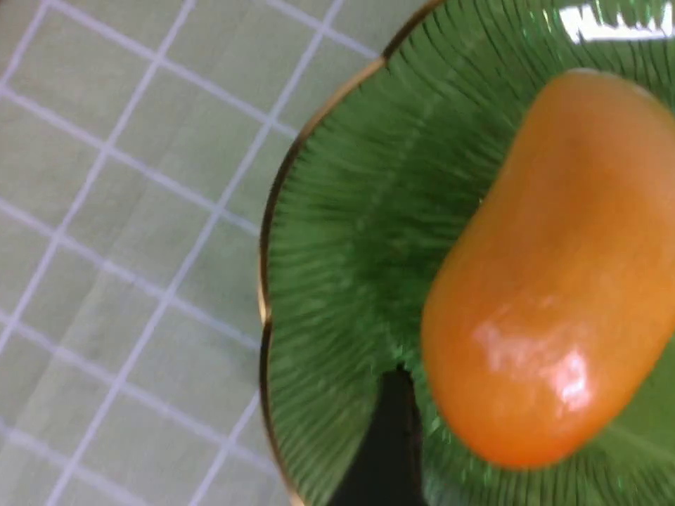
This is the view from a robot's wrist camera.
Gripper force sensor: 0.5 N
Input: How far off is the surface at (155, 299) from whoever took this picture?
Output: around 0.240 m
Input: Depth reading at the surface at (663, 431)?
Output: around 0.226 m
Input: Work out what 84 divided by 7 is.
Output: It's 12.
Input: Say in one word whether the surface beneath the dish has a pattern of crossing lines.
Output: Yes
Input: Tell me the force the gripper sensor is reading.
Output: 0.5 N
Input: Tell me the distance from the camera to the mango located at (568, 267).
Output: around 0.153 m
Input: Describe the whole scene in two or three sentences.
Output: A shiny, rounded orange object that looks like a fruit sits in a green ribbed dish with a scalloped, gold-coloured rim. The dish rests on a pale greenish-grey surface crossed by light lines. A blurry dark shape pokes in from the bottom edge.
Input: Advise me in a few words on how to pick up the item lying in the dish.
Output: Grip it gently around its sides.
